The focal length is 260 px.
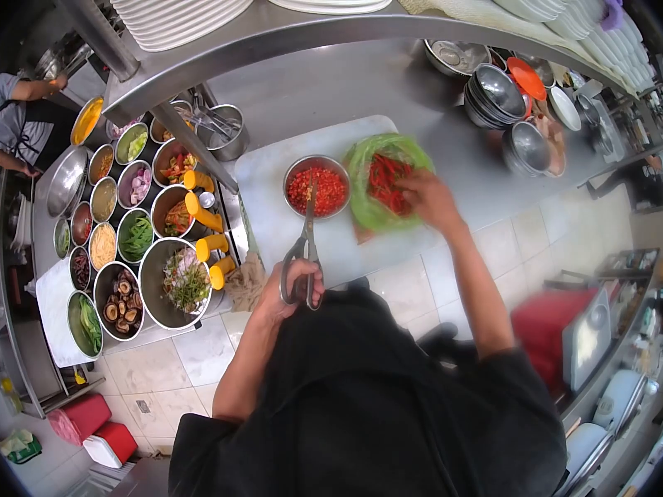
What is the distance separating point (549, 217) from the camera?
146.7cm

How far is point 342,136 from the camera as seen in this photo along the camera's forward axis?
0.56m

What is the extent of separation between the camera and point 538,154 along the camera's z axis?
52.4 cm

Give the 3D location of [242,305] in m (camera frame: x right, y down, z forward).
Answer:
(-0.195, 0.126, 0.525)

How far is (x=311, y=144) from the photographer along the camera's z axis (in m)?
0.55

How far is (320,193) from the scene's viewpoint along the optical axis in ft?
1.62

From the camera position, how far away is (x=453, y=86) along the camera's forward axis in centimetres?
68.0

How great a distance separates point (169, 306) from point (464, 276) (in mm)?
611

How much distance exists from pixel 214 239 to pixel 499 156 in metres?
0.81

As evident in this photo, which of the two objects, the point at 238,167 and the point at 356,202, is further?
the point at 238,167

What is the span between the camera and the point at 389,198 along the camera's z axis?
48.7 cm

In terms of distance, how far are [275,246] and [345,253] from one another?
0.15m

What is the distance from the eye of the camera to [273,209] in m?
0.52

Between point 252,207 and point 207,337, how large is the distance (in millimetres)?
1161

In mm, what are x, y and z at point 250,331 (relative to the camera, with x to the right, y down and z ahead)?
(-128, 130, 370)

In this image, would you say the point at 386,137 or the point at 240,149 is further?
the point at 240,149

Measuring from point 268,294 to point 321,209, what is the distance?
0.20 metres

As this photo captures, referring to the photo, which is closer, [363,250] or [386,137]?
[386,137]

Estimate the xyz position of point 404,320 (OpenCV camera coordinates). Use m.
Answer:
(0.429, 0.423, 1.404)

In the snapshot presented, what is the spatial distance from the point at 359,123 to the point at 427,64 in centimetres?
46.4

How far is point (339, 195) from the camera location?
0.49 meters
